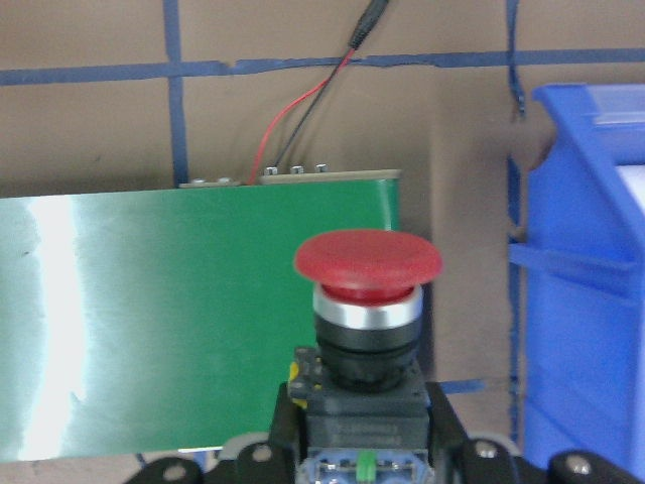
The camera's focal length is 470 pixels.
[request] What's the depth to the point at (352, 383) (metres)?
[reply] 0.135m
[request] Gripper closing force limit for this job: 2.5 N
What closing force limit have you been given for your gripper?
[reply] 2.5 N
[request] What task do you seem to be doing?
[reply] Possibly handling or pressing a push button.
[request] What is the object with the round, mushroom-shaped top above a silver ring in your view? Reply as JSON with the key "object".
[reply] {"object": "push button"}
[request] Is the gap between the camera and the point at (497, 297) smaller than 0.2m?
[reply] no
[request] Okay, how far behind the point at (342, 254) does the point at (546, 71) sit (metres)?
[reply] 0.196m
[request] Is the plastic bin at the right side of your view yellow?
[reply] No, it's blue.
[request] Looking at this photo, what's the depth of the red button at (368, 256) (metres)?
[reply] 0.134m
